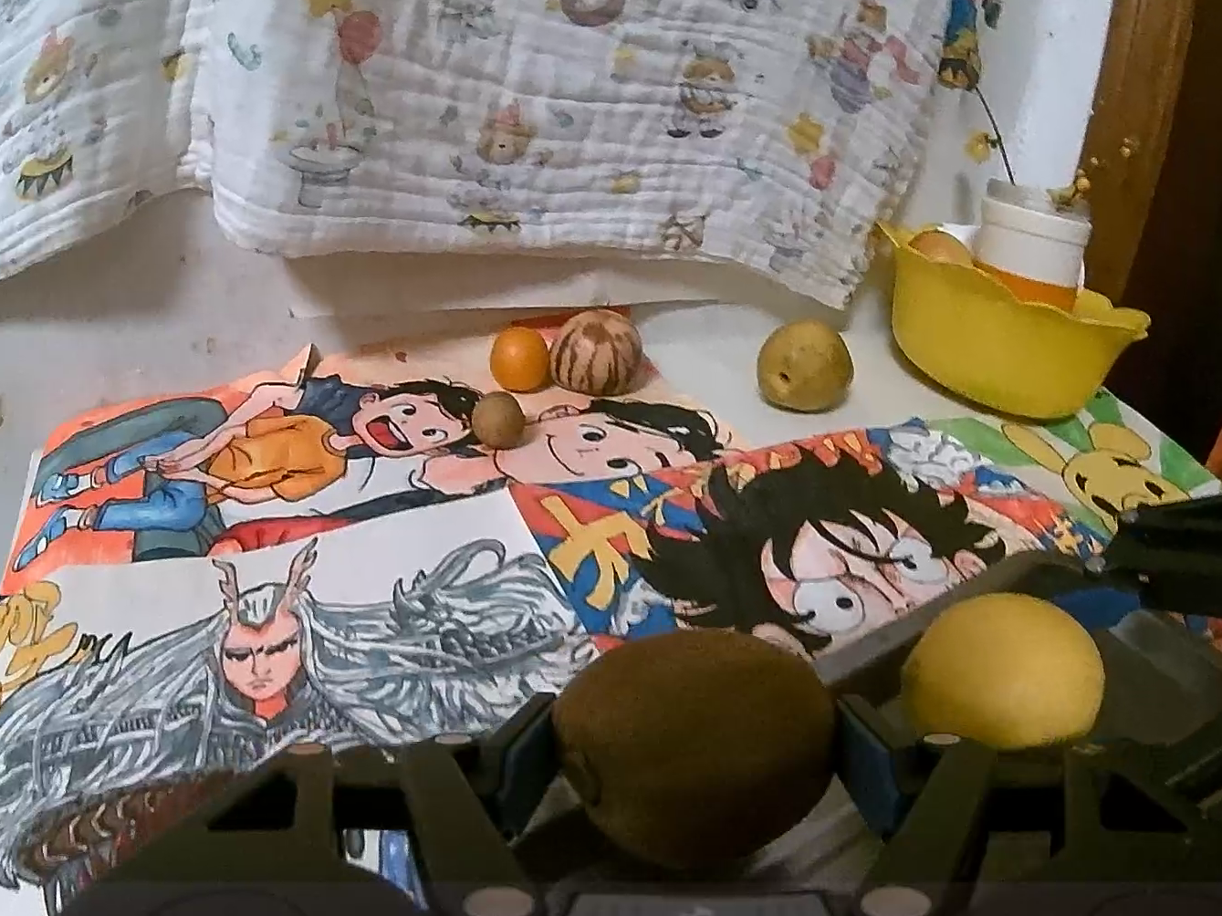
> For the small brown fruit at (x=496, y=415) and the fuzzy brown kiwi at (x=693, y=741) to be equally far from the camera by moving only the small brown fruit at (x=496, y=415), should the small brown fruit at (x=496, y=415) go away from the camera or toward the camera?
toward the camera
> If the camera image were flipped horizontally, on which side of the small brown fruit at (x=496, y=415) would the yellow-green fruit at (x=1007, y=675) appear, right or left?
left
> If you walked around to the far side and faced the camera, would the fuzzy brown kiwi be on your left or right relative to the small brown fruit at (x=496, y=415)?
left
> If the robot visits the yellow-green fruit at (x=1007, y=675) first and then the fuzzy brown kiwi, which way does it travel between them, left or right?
left
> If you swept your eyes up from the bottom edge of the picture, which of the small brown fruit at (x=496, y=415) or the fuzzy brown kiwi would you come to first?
the fuzzy brown kiwi
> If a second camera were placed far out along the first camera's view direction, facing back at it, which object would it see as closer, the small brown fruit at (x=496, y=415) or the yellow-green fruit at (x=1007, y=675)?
the small brown fruit
